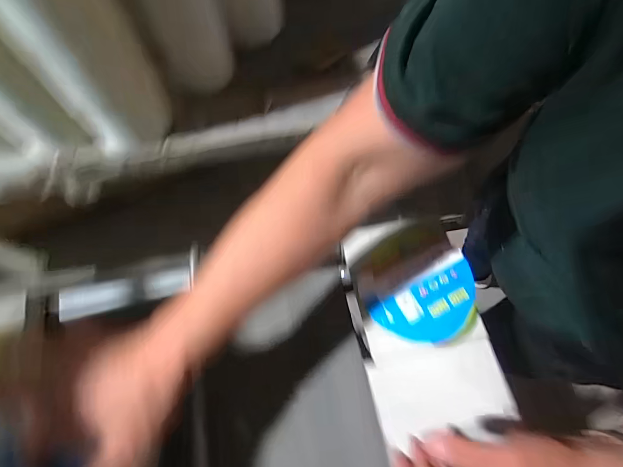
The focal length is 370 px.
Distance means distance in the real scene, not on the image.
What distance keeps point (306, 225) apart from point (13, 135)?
637 millimetres

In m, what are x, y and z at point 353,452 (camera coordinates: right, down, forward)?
(0.046, 0.240, 0.408)

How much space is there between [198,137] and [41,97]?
241 mm

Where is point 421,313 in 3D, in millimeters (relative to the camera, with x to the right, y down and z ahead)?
(120, 87, 407)

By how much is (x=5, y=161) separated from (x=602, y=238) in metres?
0.869

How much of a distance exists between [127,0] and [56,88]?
198 mm

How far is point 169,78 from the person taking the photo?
758 mm

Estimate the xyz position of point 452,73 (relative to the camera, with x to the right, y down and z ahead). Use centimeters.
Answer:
(8.0, -9.1, 21.2)

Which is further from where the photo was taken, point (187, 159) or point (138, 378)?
point (187, 159)

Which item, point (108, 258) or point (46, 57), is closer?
point (46, 57)

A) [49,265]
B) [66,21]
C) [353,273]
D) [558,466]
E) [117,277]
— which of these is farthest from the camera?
[117,277]

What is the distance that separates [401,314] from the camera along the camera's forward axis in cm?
41.1

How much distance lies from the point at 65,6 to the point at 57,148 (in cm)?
23.0

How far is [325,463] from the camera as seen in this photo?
396mm

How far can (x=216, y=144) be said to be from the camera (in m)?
0.682

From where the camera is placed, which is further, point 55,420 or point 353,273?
point 353,273

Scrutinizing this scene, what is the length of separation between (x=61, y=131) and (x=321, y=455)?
0.653 metres

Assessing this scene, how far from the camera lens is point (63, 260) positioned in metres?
1.062

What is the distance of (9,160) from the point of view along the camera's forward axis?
67.3cm

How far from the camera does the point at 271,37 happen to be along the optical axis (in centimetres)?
75.0

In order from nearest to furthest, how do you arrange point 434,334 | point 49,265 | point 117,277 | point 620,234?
1. point 620,234
2. point 434,334
3. point 49,265
4. point 117,277

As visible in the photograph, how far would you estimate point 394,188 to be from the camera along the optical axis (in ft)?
0.914

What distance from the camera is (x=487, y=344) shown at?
0.413 meters
